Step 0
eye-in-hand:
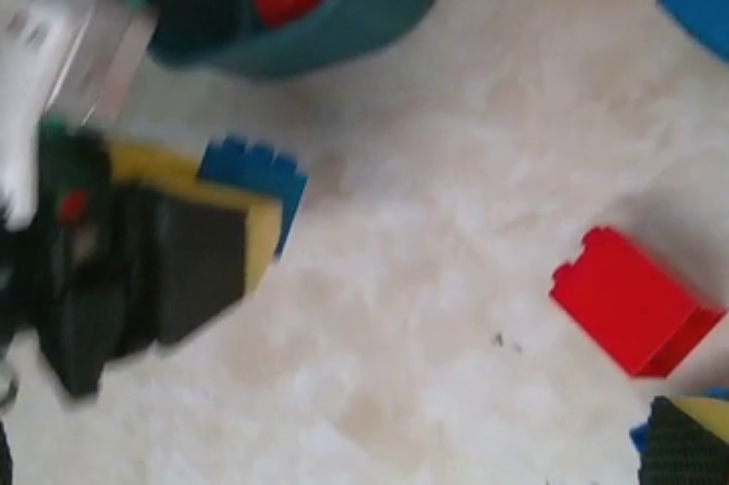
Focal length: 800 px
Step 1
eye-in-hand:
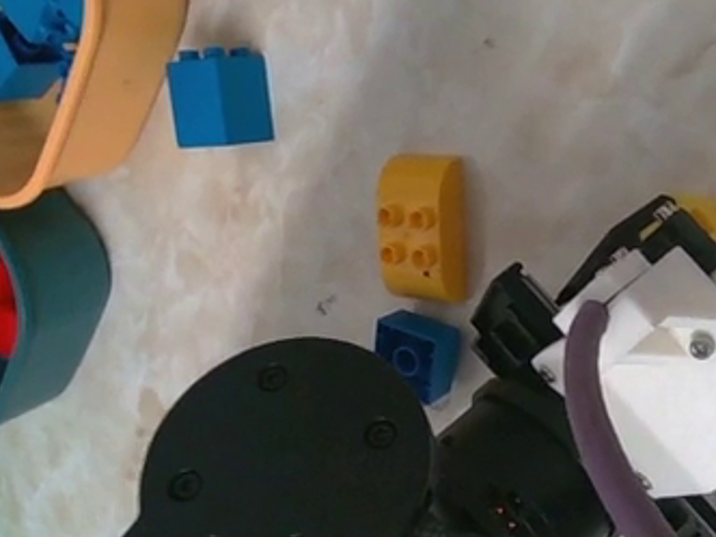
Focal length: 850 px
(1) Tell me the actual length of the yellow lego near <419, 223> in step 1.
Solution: 6.0 cm.
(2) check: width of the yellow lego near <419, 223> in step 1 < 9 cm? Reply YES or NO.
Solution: YES.
